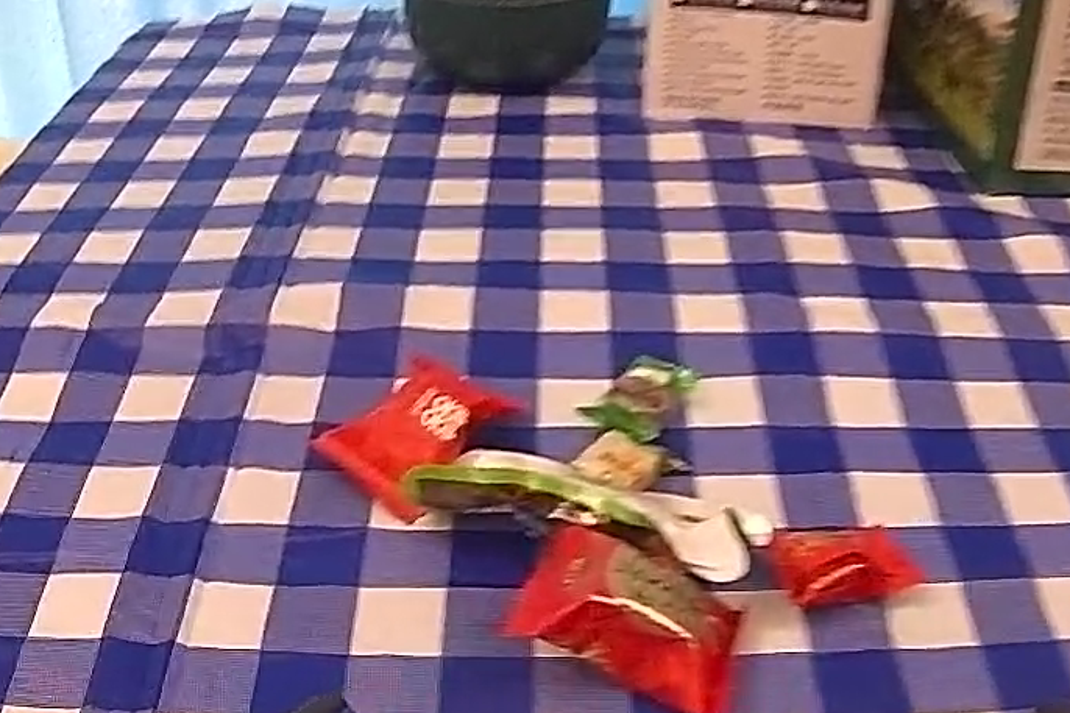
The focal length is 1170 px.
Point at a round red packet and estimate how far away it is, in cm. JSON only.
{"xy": [824, 567], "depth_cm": 36.3}
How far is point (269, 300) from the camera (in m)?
0.469
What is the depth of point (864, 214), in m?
0.569
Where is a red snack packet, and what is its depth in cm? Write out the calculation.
Position in the image: (426, 420)
Opposite edges: (362, 484), (461, 375)
Span in the image = √((461 − 362)² + (484 − 375)²) = 147 px
Actual span ≈ 5.3 cm
Depth = focal length × actual span ÷ span in the image = 1170 × 5.3 ÷ 147 = 42.2 cm
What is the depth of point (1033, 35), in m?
0.547
